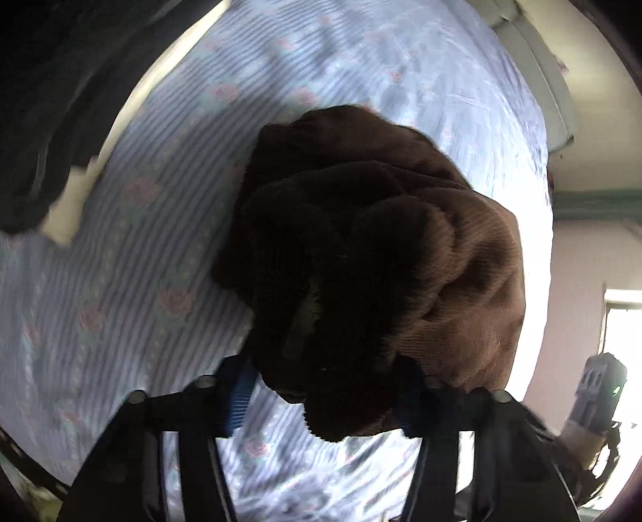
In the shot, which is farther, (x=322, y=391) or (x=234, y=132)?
(x=234, y=132)

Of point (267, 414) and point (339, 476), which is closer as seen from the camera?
point (267, 414)

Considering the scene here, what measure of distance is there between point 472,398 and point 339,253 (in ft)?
0.240

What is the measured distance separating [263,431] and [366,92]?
1.046ft

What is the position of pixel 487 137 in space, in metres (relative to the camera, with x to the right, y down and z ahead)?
(0.309, -0.246, 0.318)

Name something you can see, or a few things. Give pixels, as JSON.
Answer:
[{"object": "bright window", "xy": [618, 341]}]

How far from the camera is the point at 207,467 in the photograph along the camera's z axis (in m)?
0.043

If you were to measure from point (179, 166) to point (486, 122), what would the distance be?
1.661 ft

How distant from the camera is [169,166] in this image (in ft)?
0.417

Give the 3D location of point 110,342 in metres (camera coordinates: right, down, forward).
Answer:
(-0.136, 0.046, 0.115)

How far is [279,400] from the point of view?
0.561 feet

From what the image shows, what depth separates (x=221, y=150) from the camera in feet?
0.463

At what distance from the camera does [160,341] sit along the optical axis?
132mm

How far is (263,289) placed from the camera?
0.108 m

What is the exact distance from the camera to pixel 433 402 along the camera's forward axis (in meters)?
0.067

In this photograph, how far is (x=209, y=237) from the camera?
0.143 metres

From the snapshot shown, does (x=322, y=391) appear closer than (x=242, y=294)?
Yes

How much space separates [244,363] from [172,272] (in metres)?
0.082
